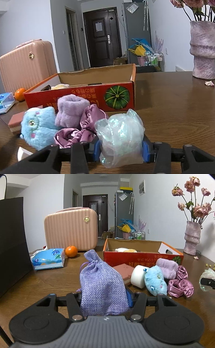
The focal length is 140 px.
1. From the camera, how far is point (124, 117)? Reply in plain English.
The camera depth at point (124, 117) is 0.12 meters.
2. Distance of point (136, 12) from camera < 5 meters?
Yes.
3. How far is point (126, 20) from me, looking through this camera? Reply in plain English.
Judging by eye, point (126, 20) is 2.72 meters from the camera.
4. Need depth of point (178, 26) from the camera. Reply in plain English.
The camera is separated from point (178, 26) by 1.16 meters.
